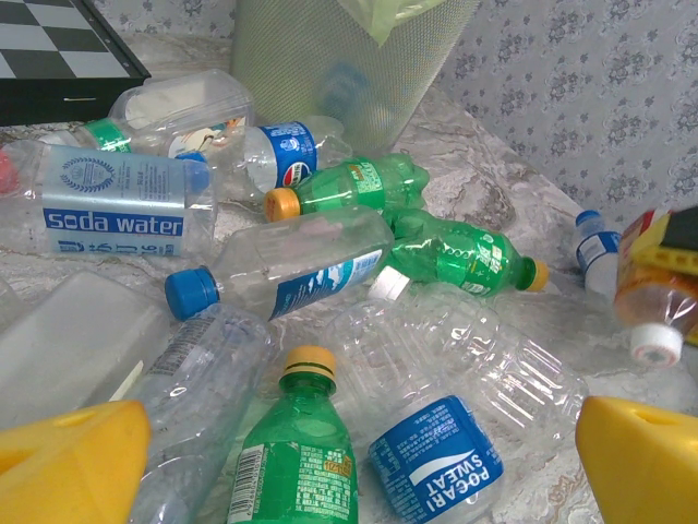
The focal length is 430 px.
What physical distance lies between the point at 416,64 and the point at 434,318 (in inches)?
9.61

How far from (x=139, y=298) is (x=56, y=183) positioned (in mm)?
94

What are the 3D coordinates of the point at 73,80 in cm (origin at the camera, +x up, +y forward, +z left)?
(14.4, 33.3, 22.1)

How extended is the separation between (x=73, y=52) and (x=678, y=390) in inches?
25.11

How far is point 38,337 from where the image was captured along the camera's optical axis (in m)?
0.185

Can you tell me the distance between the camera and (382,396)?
24.5 centimetres

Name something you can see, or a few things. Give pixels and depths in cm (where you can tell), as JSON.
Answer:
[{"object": "green bottle", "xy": [295, 453], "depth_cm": 19.1}, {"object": "white cap", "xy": [657, 343], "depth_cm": 29.5}, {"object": "clear Pocari Sweat bottle", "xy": [436, 459]}]

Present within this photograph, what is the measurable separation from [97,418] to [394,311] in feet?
0.693

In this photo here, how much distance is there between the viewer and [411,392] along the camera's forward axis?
23.8 cm

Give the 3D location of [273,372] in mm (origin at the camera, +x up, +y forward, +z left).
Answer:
(-71, 276, 52)

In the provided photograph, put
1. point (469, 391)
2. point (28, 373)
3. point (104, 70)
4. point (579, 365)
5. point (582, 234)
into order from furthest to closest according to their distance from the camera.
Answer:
point (582, 234) > point (579, 365) > point (104, 70) > point (469, 391) > point (28, 373)

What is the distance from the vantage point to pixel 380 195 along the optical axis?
0.362 m

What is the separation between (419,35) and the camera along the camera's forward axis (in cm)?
37.0

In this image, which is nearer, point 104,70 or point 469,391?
point 469,391

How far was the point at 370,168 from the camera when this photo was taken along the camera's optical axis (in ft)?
1.190

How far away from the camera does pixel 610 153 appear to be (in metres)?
0.651

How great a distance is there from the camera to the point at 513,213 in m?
0.535

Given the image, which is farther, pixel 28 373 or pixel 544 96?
pixel 544 96
